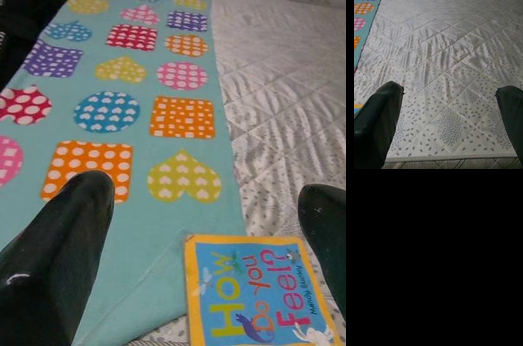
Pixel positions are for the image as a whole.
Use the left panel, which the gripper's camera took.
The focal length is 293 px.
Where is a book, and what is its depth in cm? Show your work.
Position in the image: (259, 295)
Opposite edges: (186, 290), (320, 290)
Size in pixels = 320 - 186 = 134 px
Actual size ~ 18.5 cm
Distance from the camera = focal length * actual size / size in pixels = 293 * 18.5 / 134 = 40.5 cm
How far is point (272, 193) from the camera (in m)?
0.516
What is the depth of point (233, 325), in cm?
34.8
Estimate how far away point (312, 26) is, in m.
1.076
